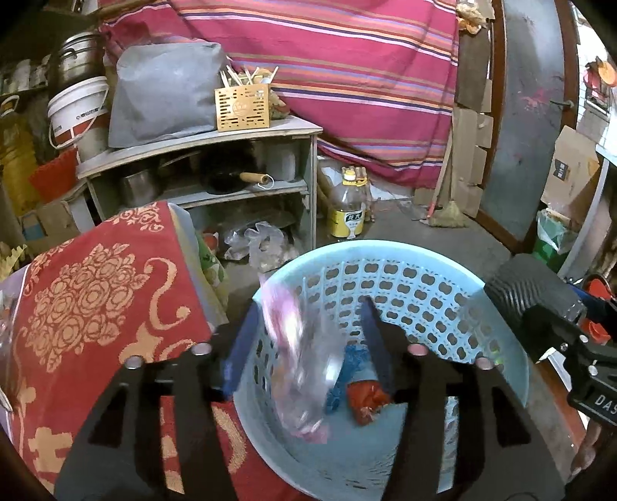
How far back from the point at [187, 315] is the point at [280, 227] along the optical axis? A rough figure will do. Write numbers in words.
=> Twenty-nine inches
Quick check: how far is the point at [187, 315] from the point at [408, 437]? A rough figure will do. Write numbers in words.
=> Eight inches
I wonder if the point at [408, 437] is further away from the camera than the point at [240, 189].
=> No
Quick one: depth of the point at [229, 71]? A rough figure will do. Write numbers in words.
=> Twenty-two inches
Find the depth of the point at [350, 117]. A rough figure will do. Write numbers in words.
=> Thirty-eight inches
